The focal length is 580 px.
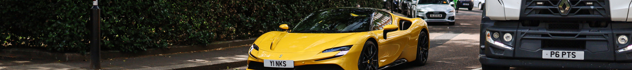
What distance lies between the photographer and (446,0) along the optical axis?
66.0 ft

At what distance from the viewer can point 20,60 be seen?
7.51 m

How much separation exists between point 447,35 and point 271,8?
17.2ft

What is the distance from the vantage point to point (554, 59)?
5.53m

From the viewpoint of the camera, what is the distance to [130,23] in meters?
7.84

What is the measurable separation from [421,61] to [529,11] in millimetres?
2136

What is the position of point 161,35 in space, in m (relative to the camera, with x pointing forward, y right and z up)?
(8.39, -2.23, 0.00)

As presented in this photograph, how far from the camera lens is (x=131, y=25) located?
7.84m

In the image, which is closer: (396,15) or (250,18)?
(396,15)

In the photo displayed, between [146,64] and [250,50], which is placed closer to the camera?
[250,50]

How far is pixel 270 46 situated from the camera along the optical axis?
5945 mm

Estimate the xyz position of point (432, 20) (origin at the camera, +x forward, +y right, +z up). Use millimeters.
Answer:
(18626, 3728, 471)

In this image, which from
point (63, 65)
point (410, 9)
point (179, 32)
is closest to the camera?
point (63, 65)

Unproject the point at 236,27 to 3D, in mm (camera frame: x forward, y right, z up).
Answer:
(10039, -1382, 127)

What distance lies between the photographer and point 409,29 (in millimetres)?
7078

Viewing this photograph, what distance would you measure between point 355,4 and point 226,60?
7.38 m

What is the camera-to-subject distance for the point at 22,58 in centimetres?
772

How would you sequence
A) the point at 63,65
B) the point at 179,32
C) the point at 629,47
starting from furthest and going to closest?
the point at 179,32, the point at 63,65, the point at 629,47

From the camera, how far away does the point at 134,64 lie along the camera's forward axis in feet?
23.8

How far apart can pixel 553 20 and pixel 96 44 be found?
4747mm

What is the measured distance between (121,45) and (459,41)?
275 inches

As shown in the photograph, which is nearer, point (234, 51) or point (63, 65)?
point (63, 65)

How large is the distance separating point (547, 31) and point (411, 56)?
1.88 meters
